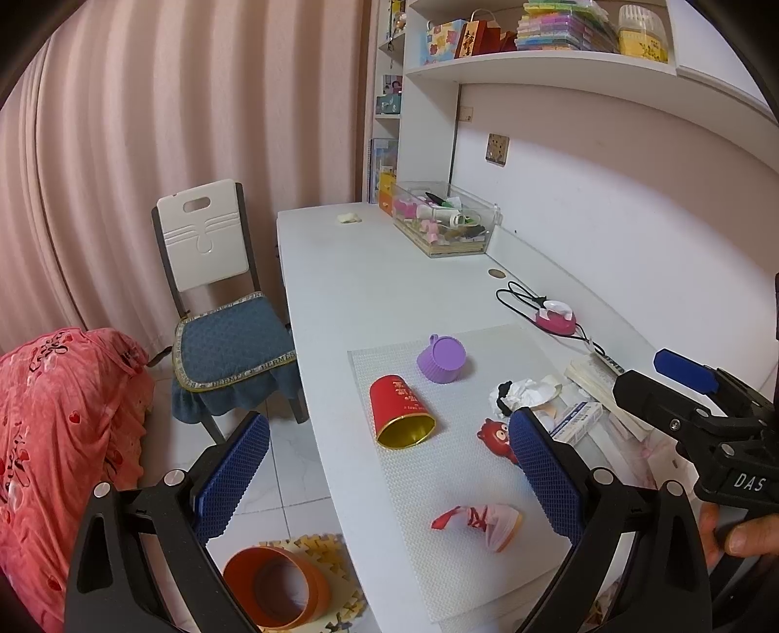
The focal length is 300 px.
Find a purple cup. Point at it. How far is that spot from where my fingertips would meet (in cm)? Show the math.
Where the fingertips would meet: pixel (386, 413), depth ≈ 13.1 cm
Purple cup: pixel (441, 361), depth ≈ 41.7 cm
Ahead = object depth - fingertip depth = 41.7 - 13.1 = 28.6 cm
Right of the fingertips ≈ 7.6 cm
Down from the fingertips ≈ 0.1 cm
Distance = √(ahead² + right² + down²) = √(28.6² + 7.6² + 0.1²) = 29.6 cm
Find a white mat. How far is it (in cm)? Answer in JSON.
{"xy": [468, 575], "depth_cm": 23.6}
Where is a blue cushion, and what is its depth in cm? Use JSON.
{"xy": [229, 341], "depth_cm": 91.6}
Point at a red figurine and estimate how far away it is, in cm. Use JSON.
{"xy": [495, 438], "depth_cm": 34.0}
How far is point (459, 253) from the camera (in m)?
0.81
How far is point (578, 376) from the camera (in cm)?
44.7
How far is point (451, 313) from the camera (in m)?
0.60
